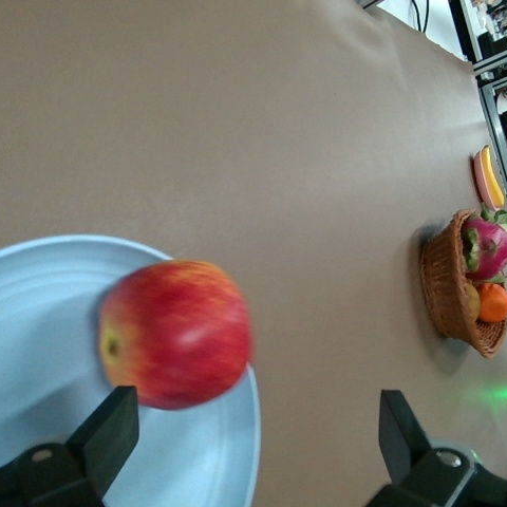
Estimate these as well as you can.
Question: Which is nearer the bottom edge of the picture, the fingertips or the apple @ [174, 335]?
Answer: The fingertips

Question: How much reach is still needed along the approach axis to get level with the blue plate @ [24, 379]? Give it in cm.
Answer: 1.9 cm

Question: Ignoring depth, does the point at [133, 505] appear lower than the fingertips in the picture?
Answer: Yep

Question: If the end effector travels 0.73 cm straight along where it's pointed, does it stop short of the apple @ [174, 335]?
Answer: Yep

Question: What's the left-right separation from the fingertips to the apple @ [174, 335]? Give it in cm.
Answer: 3.8 cm left

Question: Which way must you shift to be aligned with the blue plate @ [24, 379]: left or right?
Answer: Left

